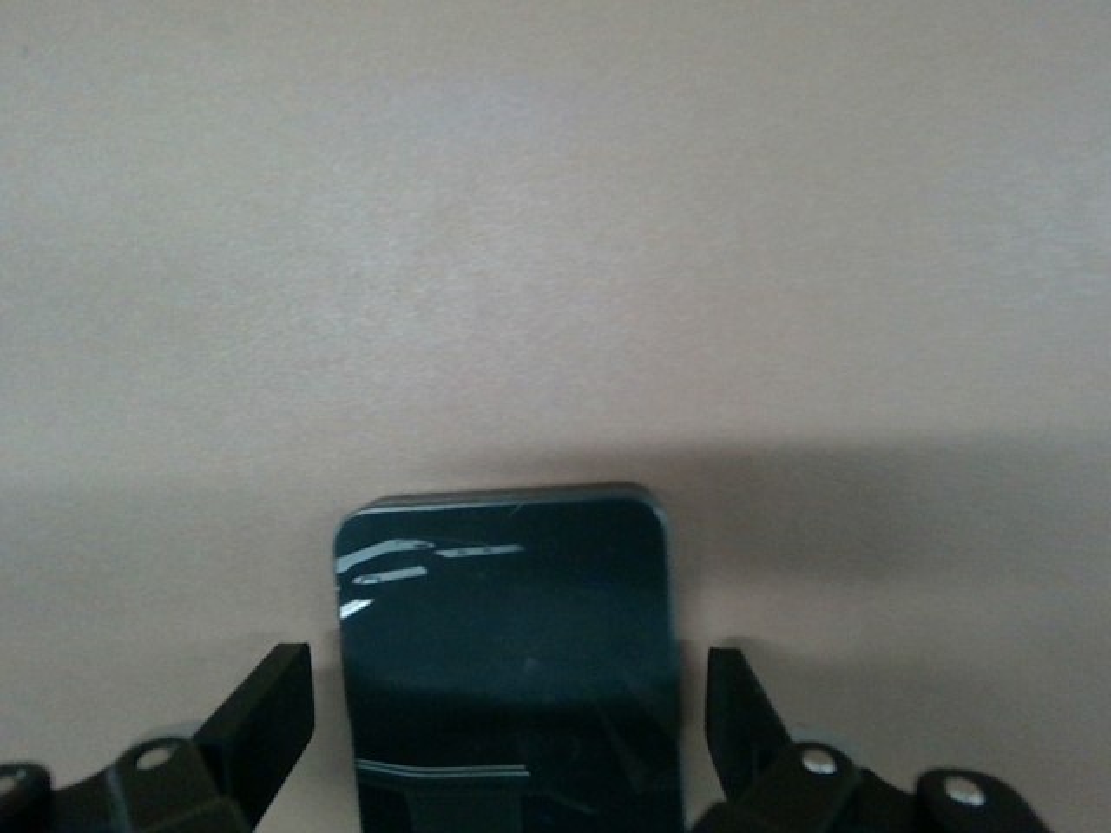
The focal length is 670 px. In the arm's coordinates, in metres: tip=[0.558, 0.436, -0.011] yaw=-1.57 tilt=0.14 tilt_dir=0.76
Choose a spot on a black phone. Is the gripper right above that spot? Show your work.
Black phone: pixel (506, 641)
Where the gripper would land: (515, 663)
Offset right in the image: about 0.002 m
Offset up in the image: about 0.013 m
Image right, in the arm's axes = (cos(yaw), sin(yaw)) = (cos(-1.57), sin(-1.57)) = (0.001, -1.000)
Image up, in the arm's axes = (-sin(yaw), cos(yaw)) = (1.000, 0.001)
Move = offset right * image right + offset up * image up = 0.002 * (0.001, -1.000) + 0.013 * (1.000, 0.001) = (0.013, -0.002) m
Target = tip + move = (0.558, 0.436) + (0.013, -0.002) = (0.571, 0.434) m
Length of the move = sqrt(0.013^2 + (-0.002)^2) = 0.013 m
Lined up (within 0.02 m)? 0.013 < 0.02, so yes
